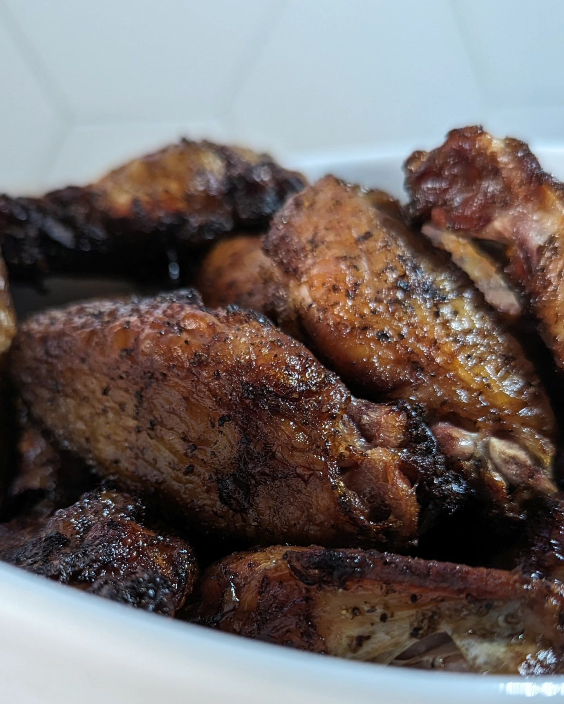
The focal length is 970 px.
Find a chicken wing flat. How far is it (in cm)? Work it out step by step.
Location: (227, 422)
Opposite edges: (15, 341), (445, 506)
Size in pixels = √((445 − 15)² + (506 − 341)²) = 461 px
Physical size ≈ 8.0 cm
Depth = focal length × physical size ÷ size in pixels = 970 × 8.0 ÷ 461 = 16.8 cm
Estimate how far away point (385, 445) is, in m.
0.164
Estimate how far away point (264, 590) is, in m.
0.154
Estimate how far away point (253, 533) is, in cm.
16.9
